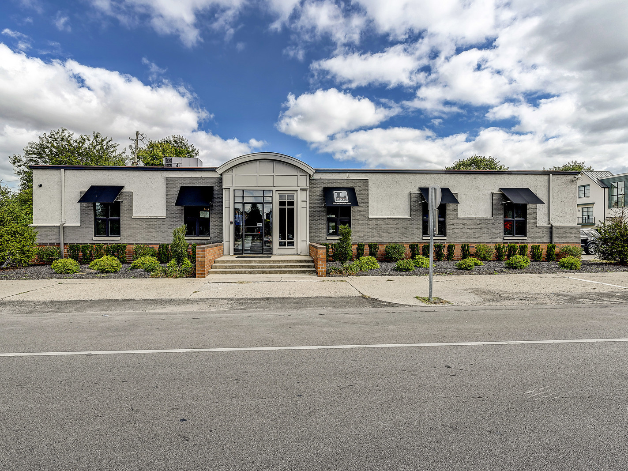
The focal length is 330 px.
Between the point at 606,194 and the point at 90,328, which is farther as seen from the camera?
the point at 606,194

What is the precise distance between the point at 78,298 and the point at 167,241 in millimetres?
7525

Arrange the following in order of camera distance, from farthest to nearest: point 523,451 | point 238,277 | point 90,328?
point 238,277, point 90,328, point 523,451

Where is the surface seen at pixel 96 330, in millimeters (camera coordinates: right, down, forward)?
(-3858, 1683, 5704)

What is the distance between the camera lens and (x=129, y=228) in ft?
51.0

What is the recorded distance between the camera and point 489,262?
16138 millimetres

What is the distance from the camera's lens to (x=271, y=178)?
47.5 ft

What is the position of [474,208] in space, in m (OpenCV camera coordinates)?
(8.23, -1.41, 17.41)

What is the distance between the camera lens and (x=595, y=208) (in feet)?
143

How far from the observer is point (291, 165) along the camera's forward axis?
575 inches

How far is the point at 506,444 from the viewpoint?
2.70 m

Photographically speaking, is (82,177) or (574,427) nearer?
(574,427)

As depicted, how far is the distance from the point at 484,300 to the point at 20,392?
9020 millimetres

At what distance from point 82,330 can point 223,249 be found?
8713 millimetres

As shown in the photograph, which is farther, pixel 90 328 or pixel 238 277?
pixel 238 277

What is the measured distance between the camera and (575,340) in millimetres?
5327

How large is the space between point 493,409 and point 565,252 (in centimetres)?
1695

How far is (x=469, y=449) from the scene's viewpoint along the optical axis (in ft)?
8.61

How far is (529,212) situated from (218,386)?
18.9 metres

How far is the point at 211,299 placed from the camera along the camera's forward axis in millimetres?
8454

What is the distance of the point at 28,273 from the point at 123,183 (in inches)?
223

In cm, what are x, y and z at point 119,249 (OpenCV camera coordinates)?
(-907, 64, 1501)

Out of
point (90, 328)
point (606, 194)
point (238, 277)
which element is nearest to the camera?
point (90, 328)
